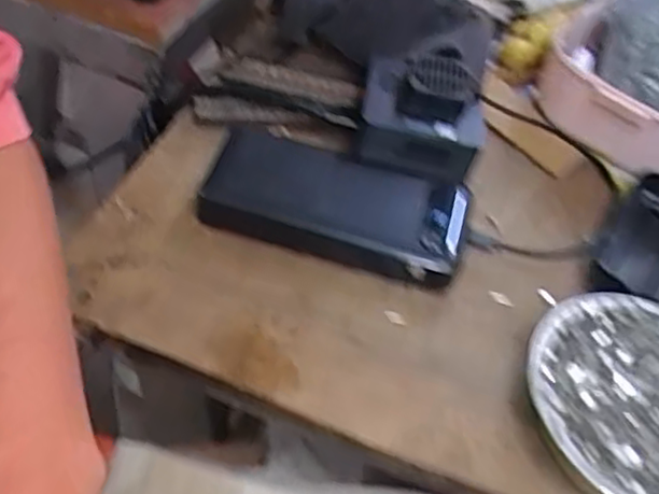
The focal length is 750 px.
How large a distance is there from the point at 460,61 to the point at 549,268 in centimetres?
14.1

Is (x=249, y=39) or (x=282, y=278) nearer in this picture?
(x=282, y=278)

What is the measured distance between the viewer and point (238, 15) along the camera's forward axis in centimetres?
60.1

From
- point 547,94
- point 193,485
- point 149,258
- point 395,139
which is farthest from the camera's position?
point 547,94

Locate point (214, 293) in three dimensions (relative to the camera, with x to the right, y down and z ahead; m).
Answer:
(-0.063, 0.025, 0.405)

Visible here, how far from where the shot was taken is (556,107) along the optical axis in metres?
0.52

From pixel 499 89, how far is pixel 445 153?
0.452 ft

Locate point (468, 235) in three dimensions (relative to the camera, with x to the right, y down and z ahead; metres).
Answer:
(0.081, -0.007, 0.444)

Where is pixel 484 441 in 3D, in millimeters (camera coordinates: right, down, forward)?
(75, 95, 376)

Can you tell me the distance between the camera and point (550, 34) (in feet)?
1.90

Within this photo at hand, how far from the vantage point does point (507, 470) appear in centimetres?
36.9

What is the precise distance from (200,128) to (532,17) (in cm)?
27.8

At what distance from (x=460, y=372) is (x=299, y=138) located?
180mm

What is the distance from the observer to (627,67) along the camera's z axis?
500 mm

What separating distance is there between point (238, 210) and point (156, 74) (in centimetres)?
27.7

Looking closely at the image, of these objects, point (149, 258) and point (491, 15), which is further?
point (491, 15)

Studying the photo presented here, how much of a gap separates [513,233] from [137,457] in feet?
0.81

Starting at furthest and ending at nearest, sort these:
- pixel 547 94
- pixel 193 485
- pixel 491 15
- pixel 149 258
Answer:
1. pixel 491 15
2. pixel 547 94
3. pixel 149 258
4. pixel 193 485

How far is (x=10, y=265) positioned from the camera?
10.99 inches

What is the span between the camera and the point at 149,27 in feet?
2.04

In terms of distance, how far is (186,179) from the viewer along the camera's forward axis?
1.506 feet

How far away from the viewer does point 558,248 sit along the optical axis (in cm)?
44.5

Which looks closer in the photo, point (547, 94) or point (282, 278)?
point (282, 278)
